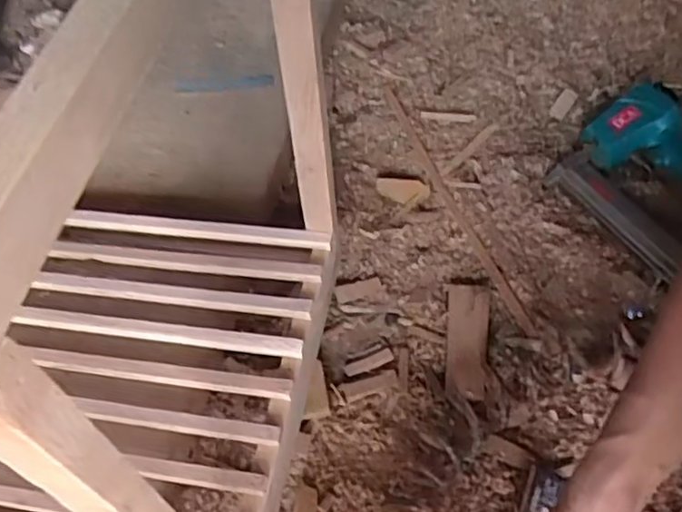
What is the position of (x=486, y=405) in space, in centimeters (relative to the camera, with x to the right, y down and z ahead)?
(13.0, 13.3, 59.4)

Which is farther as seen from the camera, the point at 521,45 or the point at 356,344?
the point at 521,45

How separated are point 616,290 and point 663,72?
36.2 cm

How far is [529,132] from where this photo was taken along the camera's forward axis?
2.575ft

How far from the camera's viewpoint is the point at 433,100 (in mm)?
817

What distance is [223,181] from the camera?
69.5 cm

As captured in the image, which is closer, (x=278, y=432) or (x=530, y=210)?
(x=278, y=432)

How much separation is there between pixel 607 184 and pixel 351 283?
303 millimetres

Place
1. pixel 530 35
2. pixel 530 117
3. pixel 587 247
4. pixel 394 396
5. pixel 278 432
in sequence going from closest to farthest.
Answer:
pixel 278 432, pixel 394 396, pixel 587 247, pixel 530 117, pixel 530 35

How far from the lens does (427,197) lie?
73.3 centimetres

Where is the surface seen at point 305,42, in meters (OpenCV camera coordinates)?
(-0.022, -0.132, 0.413)

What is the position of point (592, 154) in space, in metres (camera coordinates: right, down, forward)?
(0.275, -0.110, 0.725)

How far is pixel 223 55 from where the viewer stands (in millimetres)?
804

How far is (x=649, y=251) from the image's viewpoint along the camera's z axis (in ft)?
2.21

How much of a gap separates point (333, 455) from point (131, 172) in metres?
0.36

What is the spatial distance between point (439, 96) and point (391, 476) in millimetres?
467

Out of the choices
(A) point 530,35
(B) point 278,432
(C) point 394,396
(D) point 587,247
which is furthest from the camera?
(A) point 530,35

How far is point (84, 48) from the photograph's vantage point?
175 millimetres

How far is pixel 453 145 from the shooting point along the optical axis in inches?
30.43

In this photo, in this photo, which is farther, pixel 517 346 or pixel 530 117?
pixel 530 117

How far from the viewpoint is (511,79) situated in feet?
2.73

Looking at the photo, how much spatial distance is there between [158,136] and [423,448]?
0.42 meters

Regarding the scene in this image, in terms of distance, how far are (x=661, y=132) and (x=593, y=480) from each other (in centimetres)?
48.8
